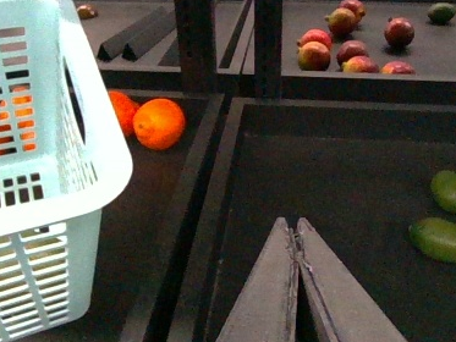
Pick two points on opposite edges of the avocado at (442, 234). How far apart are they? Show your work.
Physical size ≈ 5.6 cm
Edge pixels: (434, 259), (448, 221)
Size in pixels = √((448 - 434)² + (259 - 221)²) = 40 px
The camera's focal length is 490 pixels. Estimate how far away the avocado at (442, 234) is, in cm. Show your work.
Depth = focal length × physical size / size in pixels = 490 × 5.6 / 40 = 68.6 cm
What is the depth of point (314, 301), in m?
0.076
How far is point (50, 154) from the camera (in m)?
0.521
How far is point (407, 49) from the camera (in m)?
1.287
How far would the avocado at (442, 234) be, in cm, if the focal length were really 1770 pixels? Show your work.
Depth = focal length × physical size / size in pixels = 1770 × 5.6 / 40 = 247.8 cm
